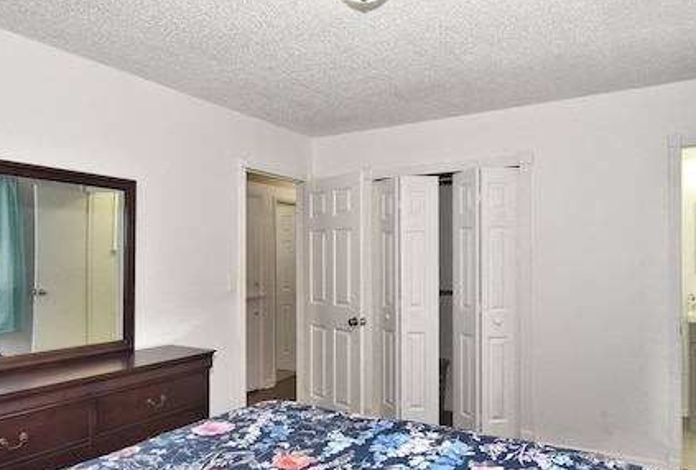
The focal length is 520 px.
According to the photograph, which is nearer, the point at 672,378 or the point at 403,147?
the point at 672,378

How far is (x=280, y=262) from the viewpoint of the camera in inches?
238

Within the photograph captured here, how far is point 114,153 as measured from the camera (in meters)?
3.03

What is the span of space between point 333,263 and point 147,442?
255cm

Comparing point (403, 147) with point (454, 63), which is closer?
point (454, 63)

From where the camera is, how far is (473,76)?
312 centimetres

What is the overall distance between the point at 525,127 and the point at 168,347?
9.16 ft

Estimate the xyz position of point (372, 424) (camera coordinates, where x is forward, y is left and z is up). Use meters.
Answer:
(2.07, -0.10, -0.76)

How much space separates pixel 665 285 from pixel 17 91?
373cm

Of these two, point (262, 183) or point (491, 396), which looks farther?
point (262, 183)

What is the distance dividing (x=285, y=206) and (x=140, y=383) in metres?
3.72

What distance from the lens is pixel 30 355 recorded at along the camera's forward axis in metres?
2.56

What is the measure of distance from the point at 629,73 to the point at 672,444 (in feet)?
7.48

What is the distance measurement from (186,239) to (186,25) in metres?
1.40

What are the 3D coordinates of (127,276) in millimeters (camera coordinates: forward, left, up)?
(3027, 1246, -242)

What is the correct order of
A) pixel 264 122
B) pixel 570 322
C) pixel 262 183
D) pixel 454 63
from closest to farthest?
pixel 454 63, pixel 570 322, pixel 264 122, pixel 262 183

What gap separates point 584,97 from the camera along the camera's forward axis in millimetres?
3466

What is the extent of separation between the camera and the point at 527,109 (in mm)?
3691

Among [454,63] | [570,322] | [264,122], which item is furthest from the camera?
[264,122]

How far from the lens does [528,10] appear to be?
2.28 m

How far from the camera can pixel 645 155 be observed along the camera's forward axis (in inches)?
128

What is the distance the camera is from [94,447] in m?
2.42

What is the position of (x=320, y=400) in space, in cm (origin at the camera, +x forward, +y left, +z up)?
(440, 23, -140)
